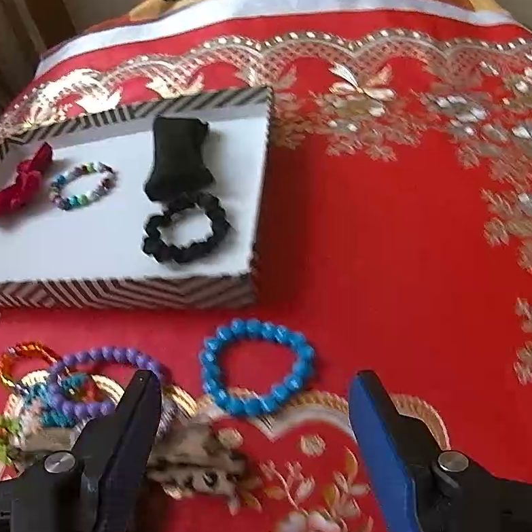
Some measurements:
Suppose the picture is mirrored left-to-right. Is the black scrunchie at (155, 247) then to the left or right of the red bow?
left

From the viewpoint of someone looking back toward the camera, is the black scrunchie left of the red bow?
yes

